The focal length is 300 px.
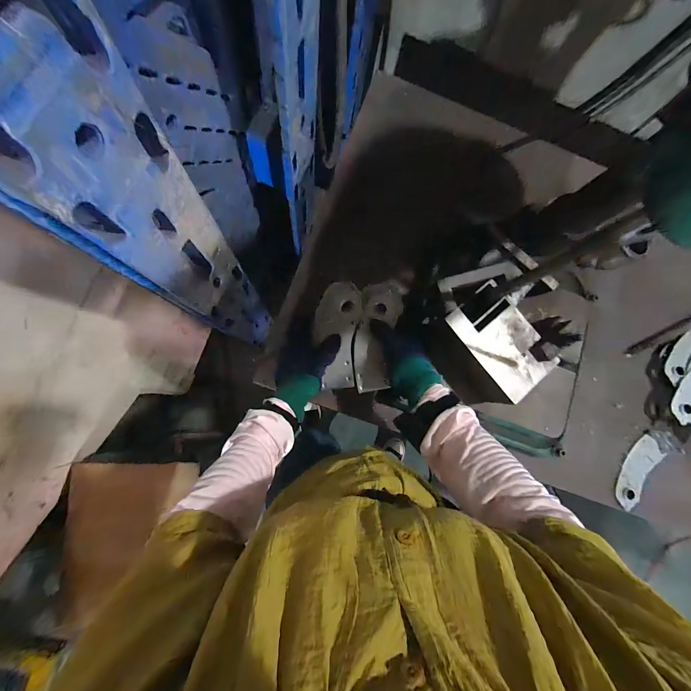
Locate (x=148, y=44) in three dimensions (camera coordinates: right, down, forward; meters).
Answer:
(-0.265, -0.404, 0.400)

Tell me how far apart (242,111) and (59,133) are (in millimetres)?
549

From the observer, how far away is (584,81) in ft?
2.983

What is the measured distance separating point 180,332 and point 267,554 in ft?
2.849

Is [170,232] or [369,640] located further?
[170,232]

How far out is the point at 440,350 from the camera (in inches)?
23.46

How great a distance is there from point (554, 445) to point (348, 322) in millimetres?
476

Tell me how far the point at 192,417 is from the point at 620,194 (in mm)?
1461

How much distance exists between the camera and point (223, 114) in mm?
600

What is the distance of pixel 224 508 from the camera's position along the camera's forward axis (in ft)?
1.083

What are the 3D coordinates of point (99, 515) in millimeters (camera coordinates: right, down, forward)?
(-504, 347, 609)

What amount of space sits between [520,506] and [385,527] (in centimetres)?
18.0

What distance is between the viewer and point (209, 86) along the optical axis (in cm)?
53.0

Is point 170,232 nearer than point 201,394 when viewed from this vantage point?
Yes

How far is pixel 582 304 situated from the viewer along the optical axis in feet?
2.022

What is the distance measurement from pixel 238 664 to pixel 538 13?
148.8 cm

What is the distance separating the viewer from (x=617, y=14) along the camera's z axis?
2.576 ft

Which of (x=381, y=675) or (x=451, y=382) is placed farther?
(x=451, y=382)

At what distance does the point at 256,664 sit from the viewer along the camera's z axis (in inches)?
6.26

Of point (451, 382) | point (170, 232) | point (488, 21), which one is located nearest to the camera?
point (170, 232)

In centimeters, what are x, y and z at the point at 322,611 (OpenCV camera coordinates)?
(-1.4, 16.1, 18.1)

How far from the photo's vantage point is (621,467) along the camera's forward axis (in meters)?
0.656

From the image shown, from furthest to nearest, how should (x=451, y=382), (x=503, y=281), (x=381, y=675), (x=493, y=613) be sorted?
(x=451, y=382) > (x=503, y=281) > (x=493, y=613) > (x=381, y=675)
